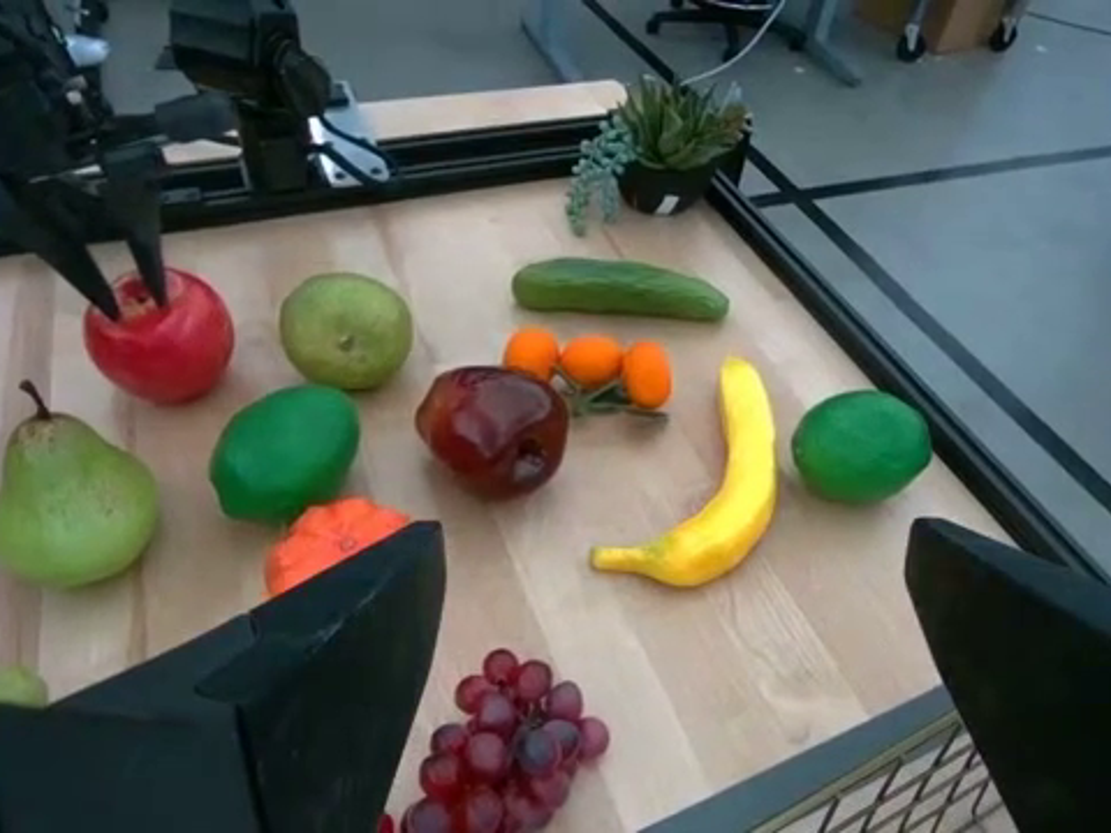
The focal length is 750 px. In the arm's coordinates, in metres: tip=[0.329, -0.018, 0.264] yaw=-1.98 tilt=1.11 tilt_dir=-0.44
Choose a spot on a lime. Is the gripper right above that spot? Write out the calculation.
Lime: pixel (859, 443)
Where the gripper would land: below the image
Gap right in the image ≈ 0.156 m
Gap up in the image ≈ 0.227 m
Image right, in the arm's axes = (cos(yaw), sin(yaw)) = (cos(-1.98), sin(-1.98)) = (-0.398, -0.917)
Image up, in the arm's axes = (-sin(yaw), cos(yaw)) = (0.917, -0.398)
Move = gap right · image right + gap up · image up = 0.156 · (-0.398, -0.917) + 0.227 · (0.917, -0.398) = (0.146, -0.233) m
Target = tip + move = (0.329, -0.018) + (0.146, -0.233) = (0.475, -0.251) m
Length of the move = √(0.146² + (-0.233)²) = 0.275 m
Lined up (within 0.02 m)? 0.275 ≥ 0.02, so no
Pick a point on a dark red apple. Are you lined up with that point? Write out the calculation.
Dark red apple: pixel (494, 415)
Where the gripper would land: below the image
Gap right in the image ≈ -0.055 m
Gap up in the image ≈ 0.218 m
Image right, in the arm's axes = (cos(yaw), sin(yaw)) = (cos(-1.98), sin(-1.98)) = (-0.398, -0.917)
Image up, in the arm's axes = (-sin(yaw), cos(yaw)) = (0.917, -0.398)
Move = gap right · image right + gap up · image up = -0.055 · (-0.398, -0.917) + 0.218 · (0.917, -0.398) = (0.222, -0.036) m
Target = tip + move = (0.329, -0.018) + (0.222, -0.036) = (0.551, -0.054) m
Length of the move = √(0.222² + (-0.036)²) = 0.225 m
Lined up (within 0.02 m)? 0.225 ≥ 0.02, so no
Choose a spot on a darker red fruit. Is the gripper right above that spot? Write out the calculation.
Darker red fruit: pixel (473, 690)
Where the gripper would land: below the image
Gap right in the image ≈ -0.051 m
Gap up in the image ≈ 0.080 m
Image right, in the arm's axes = (cos(yaw), sin(yaw)) = (cos(-1.98), sin(-1.98)) = (-0.398, -0.917)
Image up, in the arm's axes = (-sin(yaw), cos(yaw)) = (0.917, -0.398)
Move = gap right · image right + gap up · image up = -0.051 · (-0.398, -0.917) + 0.080 · (0.917, -0.398) = (0.094, 0.015) m
Target = tip + move = (0.329, -0.018) + (0.094, 0.015) = (0.423, -0.003) m
Length of the move = √(0.094² + 0.015²) = 0.095 m
Lined up (within 0.02 m)? 0.095 ≥ 0.02, so no
